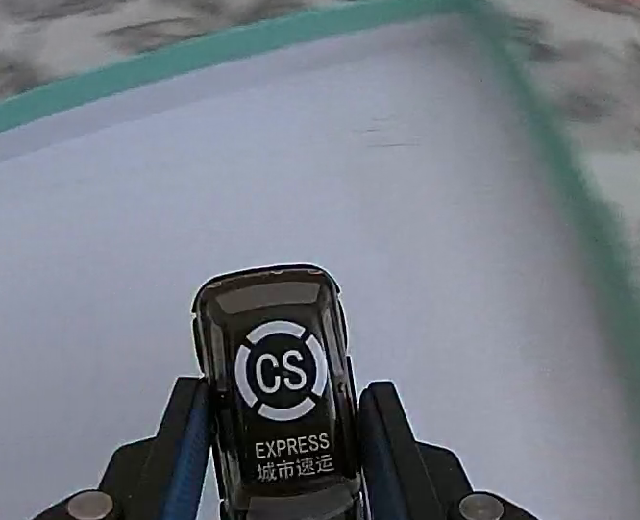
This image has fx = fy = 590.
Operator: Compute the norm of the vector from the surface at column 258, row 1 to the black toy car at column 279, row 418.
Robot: 20.6 centimeters
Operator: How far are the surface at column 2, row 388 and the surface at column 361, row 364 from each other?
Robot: 12.6 centimeters
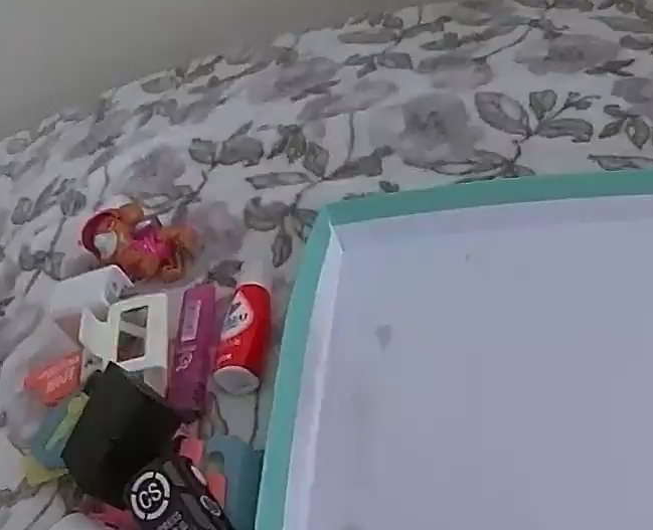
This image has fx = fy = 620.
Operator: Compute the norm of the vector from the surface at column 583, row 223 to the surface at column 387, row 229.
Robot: 9.8 centimeters
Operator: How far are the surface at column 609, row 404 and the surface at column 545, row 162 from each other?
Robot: 16.3 centimeters
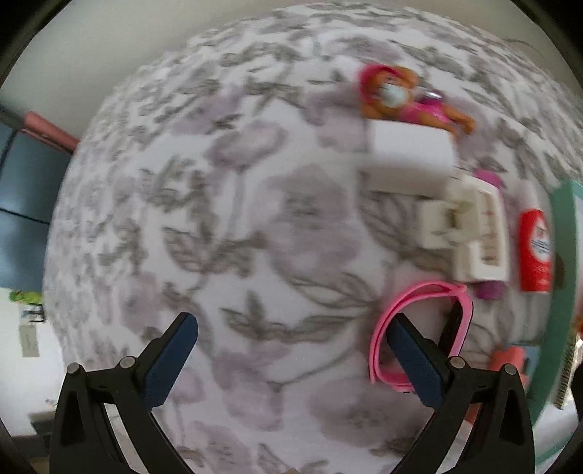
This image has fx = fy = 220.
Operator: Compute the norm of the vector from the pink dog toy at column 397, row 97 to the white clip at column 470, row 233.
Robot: 9.1 centimeters
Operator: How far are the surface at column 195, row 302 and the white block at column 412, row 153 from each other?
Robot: 16.1 centimeters
